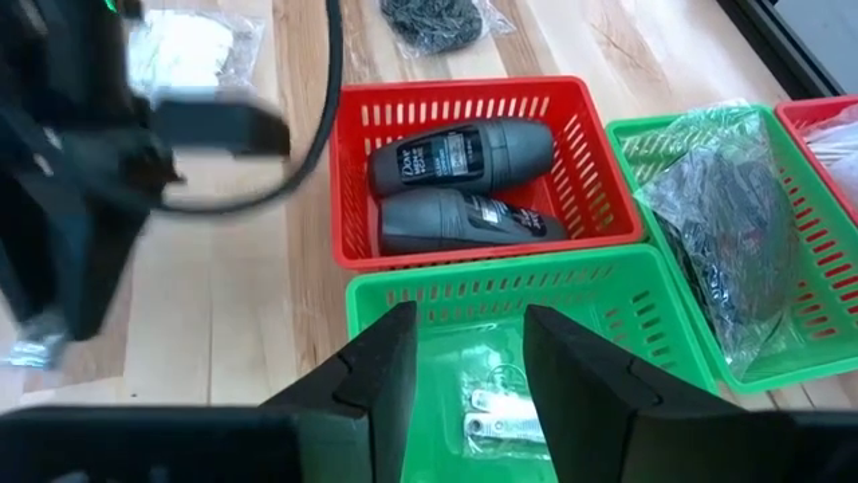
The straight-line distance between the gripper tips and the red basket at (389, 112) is 18.5 cm.
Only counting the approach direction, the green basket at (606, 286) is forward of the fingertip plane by 11.6 cm.
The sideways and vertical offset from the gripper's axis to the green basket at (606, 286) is 8.4 cm to the right and 4.8 cm down.
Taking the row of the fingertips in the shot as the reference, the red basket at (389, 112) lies above it.
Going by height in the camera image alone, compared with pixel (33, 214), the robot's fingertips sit lower.
